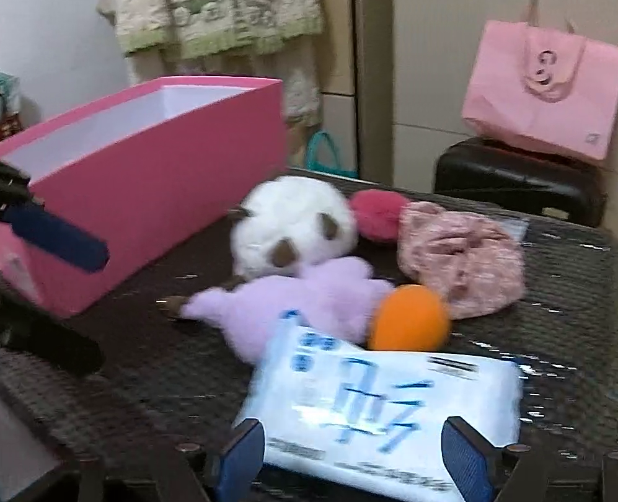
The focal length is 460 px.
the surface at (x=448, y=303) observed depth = 0.27 meters
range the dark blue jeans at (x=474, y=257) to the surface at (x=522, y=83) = Not visible
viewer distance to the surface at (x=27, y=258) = 0.28 meters
